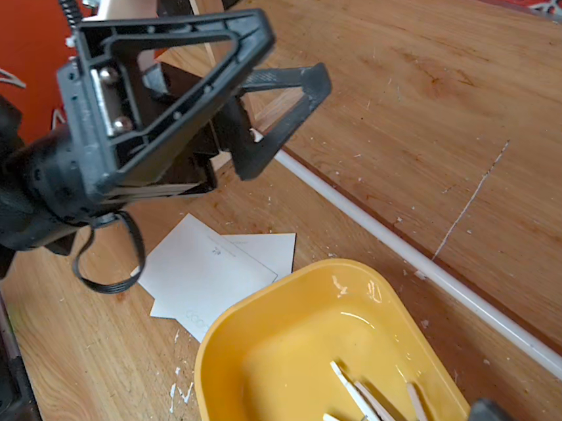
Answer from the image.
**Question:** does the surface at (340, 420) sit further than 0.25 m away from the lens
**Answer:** Yes

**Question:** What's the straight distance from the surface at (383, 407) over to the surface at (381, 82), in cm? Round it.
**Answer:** 37 cm

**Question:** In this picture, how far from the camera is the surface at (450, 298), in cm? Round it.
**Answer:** 40 cm

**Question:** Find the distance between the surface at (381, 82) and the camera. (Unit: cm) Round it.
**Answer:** 57 cm

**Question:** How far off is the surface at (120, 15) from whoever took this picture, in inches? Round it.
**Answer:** 9 in

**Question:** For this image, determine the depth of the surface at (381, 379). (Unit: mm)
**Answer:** 374 mm

